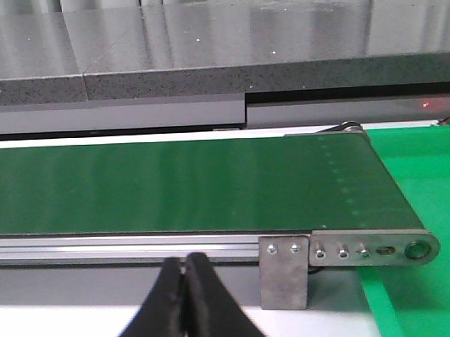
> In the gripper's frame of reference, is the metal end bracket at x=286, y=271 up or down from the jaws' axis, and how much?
3.9 inches down.
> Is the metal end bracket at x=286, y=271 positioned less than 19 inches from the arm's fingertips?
Yes.
